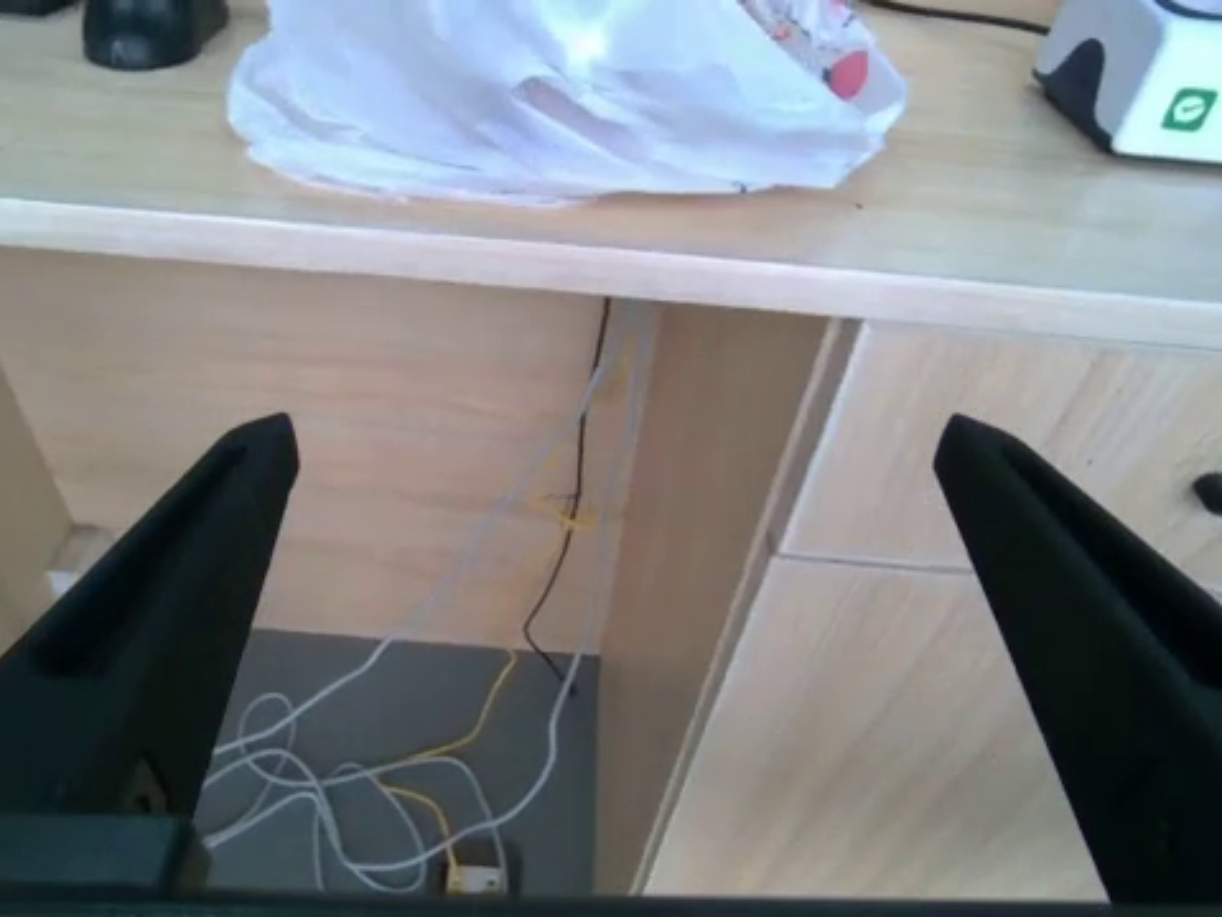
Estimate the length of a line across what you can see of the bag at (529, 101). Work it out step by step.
Real span ≈ 26.7 cm
Edge pixels: (230, 101), (905, 101)
Apparent span = 905 - 230 = 675 px
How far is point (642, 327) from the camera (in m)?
0.835
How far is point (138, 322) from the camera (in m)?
0.881
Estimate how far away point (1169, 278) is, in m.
0.304
